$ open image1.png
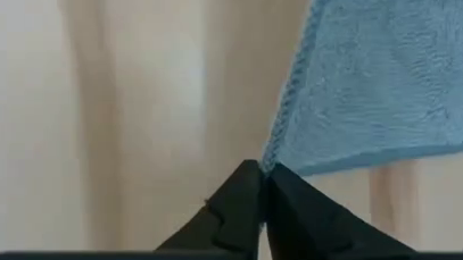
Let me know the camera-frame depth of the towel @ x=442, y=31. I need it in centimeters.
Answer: 14.7 centimeters.
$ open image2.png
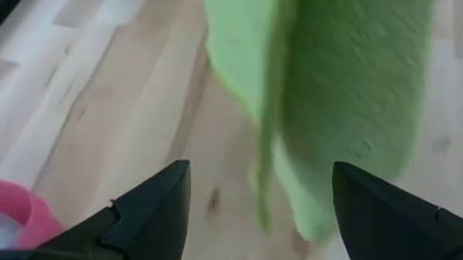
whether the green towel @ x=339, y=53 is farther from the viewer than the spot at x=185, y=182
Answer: Yes.
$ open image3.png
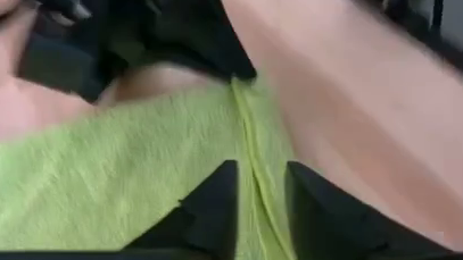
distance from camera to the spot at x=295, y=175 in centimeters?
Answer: 9.6 centimeters.
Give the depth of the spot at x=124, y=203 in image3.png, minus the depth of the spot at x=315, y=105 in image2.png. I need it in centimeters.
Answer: 10.6 centimeters.
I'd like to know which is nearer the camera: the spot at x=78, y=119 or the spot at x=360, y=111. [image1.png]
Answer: The spot at x=78, y=119.
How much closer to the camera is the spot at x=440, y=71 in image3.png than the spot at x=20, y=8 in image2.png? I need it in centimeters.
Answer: 13.8 centimeters.
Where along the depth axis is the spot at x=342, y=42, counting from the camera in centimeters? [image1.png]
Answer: 14.0 centimeters.
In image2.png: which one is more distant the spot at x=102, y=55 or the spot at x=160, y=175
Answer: The spot at x=102, y=55.
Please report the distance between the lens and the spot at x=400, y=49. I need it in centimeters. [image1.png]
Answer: 14.5 centimeters.
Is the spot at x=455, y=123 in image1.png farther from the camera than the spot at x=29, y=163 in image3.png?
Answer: No.
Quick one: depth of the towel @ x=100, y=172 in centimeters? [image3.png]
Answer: 25.8 centimeters.
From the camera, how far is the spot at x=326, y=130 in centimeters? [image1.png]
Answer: 14.2 centimeters.
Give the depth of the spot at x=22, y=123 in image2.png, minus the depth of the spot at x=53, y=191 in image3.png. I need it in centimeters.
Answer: 5.7 centimeters.
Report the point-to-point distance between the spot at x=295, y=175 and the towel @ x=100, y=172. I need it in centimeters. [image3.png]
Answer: 19.5 centimeters.
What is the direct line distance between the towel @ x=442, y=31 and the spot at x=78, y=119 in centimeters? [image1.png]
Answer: 14.4 centimeters.
